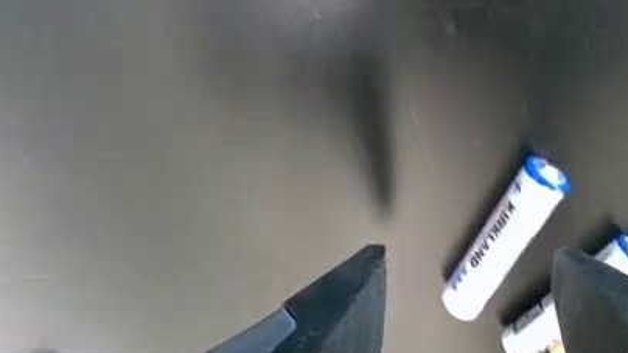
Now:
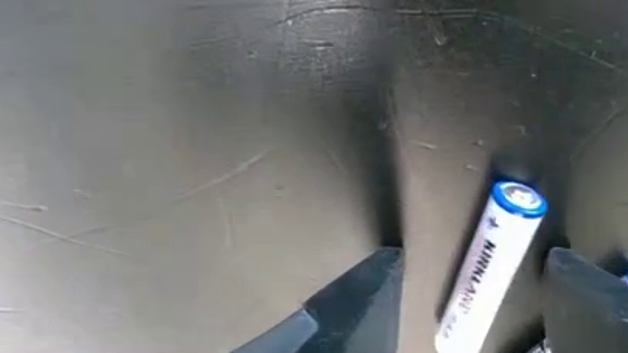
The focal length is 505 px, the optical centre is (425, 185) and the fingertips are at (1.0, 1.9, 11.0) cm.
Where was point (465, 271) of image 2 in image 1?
[484, 228]
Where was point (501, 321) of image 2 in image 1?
[506, 281]
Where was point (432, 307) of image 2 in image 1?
[443, 261]
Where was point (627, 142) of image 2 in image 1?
[618, 118]
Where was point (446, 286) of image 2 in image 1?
[464, 241]
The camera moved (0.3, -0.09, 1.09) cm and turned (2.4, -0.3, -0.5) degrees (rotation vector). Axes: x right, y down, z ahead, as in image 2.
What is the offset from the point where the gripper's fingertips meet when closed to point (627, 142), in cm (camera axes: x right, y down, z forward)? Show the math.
Same point in image 1: (618, 118)
Lens distortion: small
Without the rotation = (618, 118) rotated by (-2.4, 0.3, 0.5) degrees = (621, 141)
Shift in x = 621 - 627 = -6 px, too small to triangulate
Depth ~ 9.2 cm
Right of the camera = (x - centre x) * depth / focal length = (627 - 425) * 9.2 / 505 = 3.7 cm
Down from the camera = (y - centre y) * depth / focal length = (142 - 185) * 9.2 / 505 = -0.8 cm
From the fingertips = (right, down, depth) - fingertips = (3.7, -0.8, 9.2) - (1.0, 1.9, 11.0) = (2.7, -2.7, -1.8) cm
Would closing now pinch that exact spot? no
